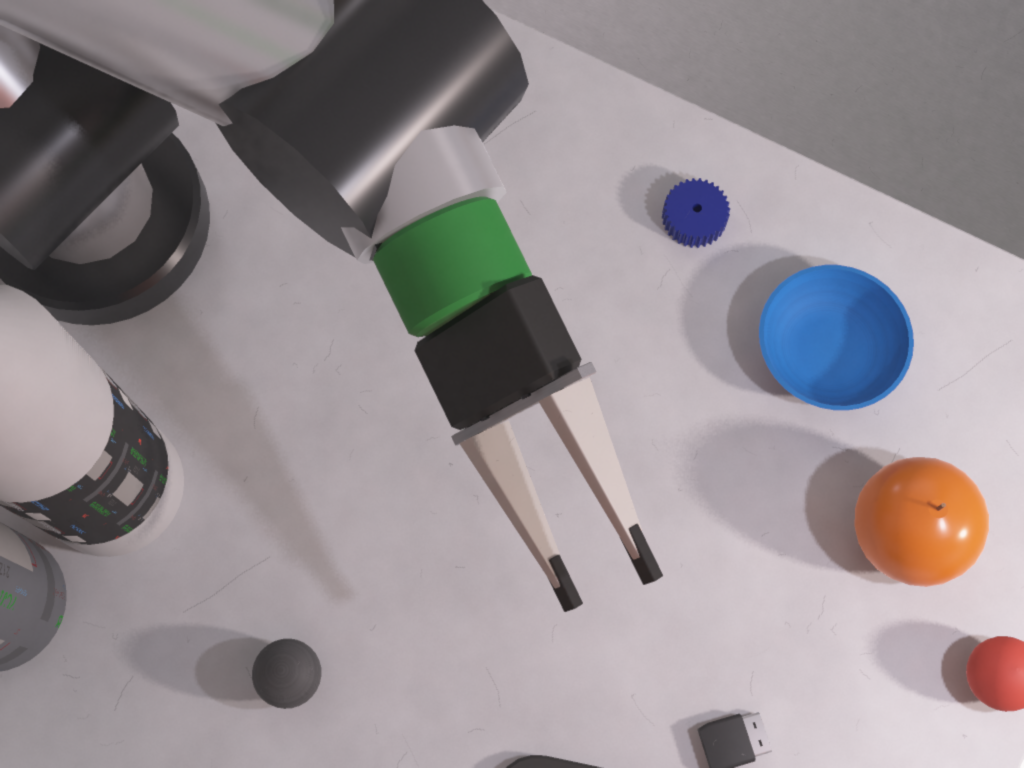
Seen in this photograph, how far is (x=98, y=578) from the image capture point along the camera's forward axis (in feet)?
2.721

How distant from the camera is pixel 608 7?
177.3cm

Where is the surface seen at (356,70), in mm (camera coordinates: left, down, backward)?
(73, -146, -640)

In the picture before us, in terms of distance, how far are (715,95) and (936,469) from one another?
1038 mm

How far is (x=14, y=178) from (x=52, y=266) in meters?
0.140

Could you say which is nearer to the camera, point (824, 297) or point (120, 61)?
point (120, 61)

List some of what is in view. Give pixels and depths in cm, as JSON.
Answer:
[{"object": "ball", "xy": [286, 673], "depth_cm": 77.3}]

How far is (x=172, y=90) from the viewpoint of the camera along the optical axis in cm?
65.9

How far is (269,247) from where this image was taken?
2.930 feet

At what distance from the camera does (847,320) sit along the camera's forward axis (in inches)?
34.35

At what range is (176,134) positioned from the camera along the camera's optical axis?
3.010 ft

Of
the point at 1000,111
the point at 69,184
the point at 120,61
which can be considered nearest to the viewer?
the point at 120,61

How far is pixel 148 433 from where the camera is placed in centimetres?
77.0

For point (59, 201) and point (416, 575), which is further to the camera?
point (416, 575)

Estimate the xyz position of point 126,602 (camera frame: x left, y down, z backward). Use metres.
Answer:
(0.232, 0.132, -0.825)

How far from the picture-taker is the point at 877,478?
0.796 m

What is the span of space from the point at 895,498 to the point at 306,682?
0.350m

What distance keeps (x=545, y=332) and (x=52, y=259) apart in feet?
1.199
